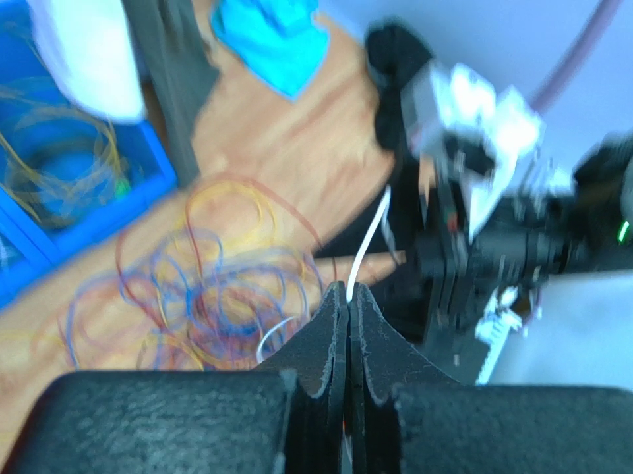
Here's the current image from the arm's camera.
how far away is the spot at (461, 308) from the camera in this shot 25.0 cm from the camera.
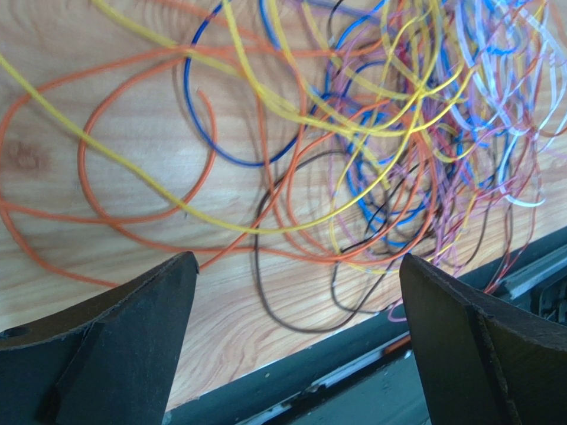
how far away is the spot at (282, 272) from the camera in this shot 20.0 cm from the camera.
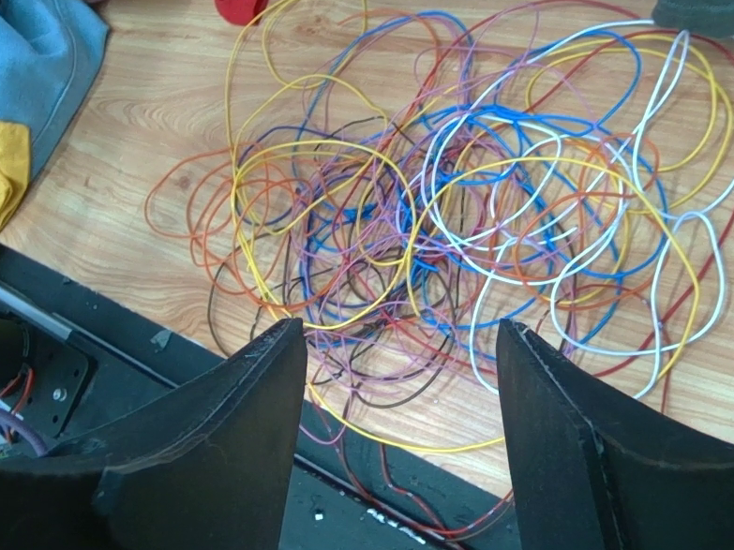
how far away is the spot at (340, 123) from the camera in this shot 45.8 cm from the camera.
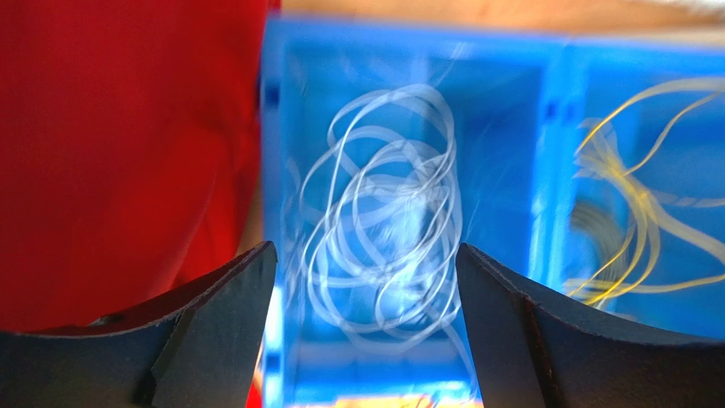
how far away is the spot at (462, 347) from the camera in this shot 28.8 cm from the camera.
